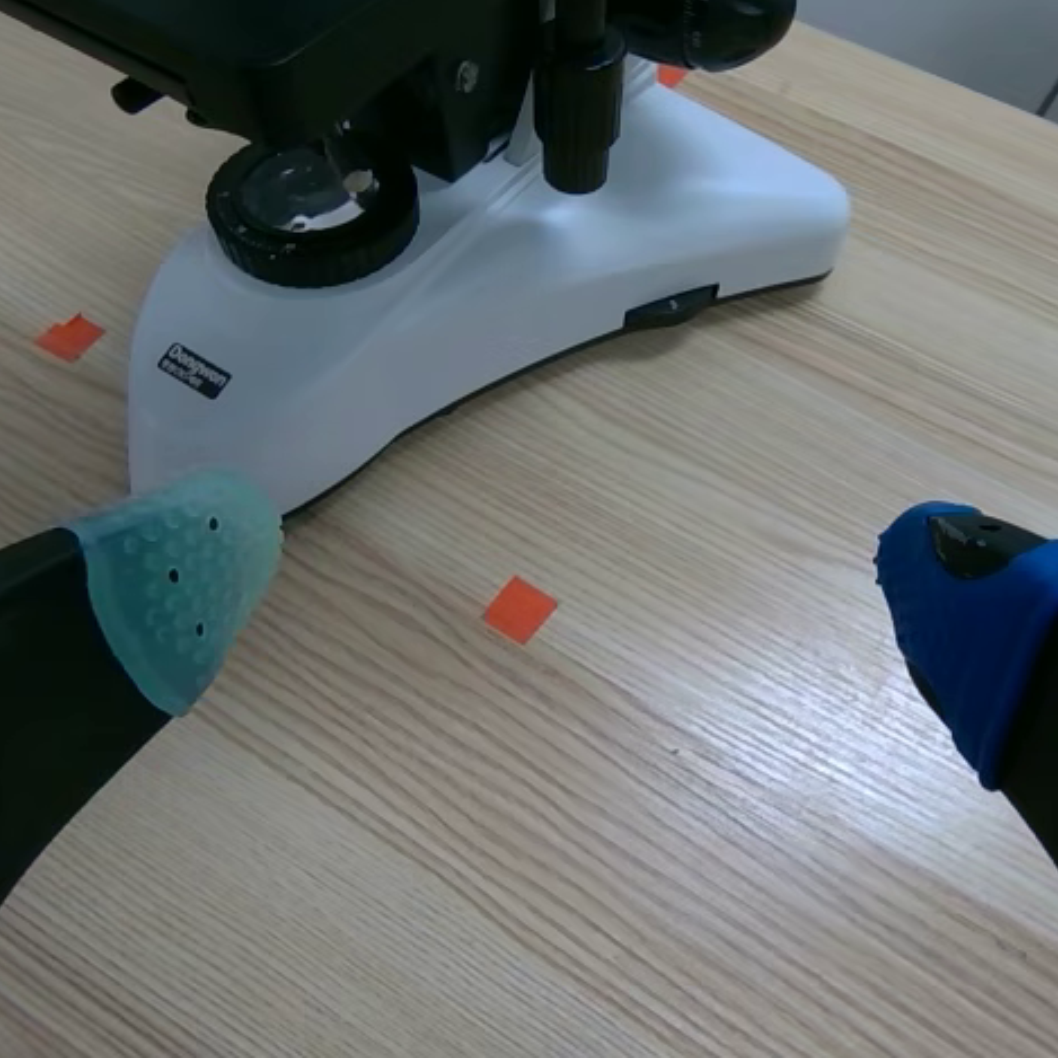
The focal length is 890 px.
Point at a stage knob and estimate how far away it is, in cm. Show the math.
Location: (580, 93)
Edge pixels: (535, 81), (622, 87)
Size in the image = √((622 - 535)² + (87 - 81)²) = 87 px
Actual size ≈ 2.6 cm
Distance from the camera = focal length × actual size / size in the image = 890 × 2.6 / 87 = 26.6 cm
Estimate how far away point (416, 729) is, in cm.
27.9
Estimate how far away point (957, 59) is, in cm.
127.2
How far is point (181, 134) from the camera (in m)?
0.41
